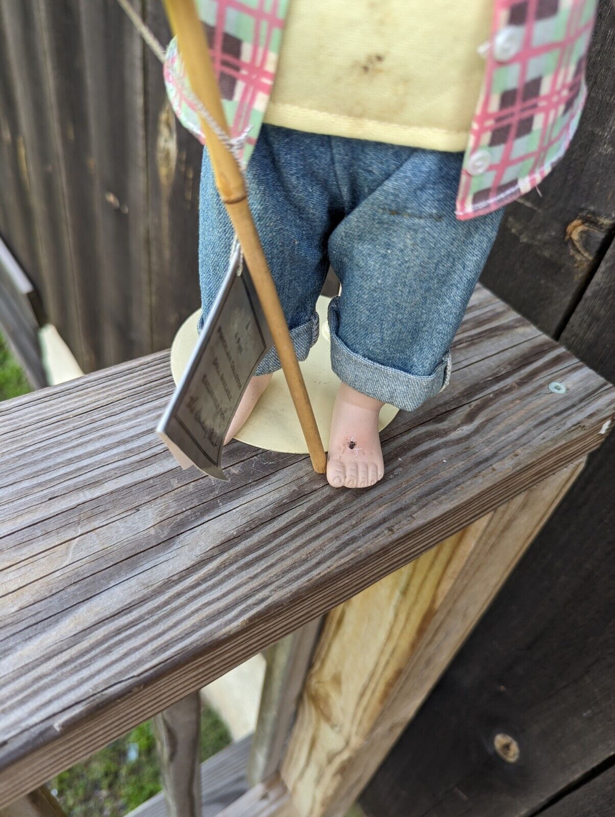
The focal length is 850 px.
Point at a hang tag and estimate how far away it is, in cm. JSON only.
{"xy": [217, 375], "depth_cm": 30.3}
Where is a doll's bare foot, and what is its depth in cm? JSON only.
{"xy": [354, 440], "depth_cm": 37.7}
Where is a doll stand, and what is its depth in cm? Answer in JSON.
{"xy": [277, 395], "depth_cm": 41.8}
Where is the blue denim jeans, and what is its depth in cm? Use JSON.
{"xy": [363, 250], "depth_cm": 34.7}
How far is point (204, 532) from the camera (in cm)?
34.7
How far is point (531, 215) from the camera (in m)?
0.470
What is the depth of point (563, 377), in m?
0.436
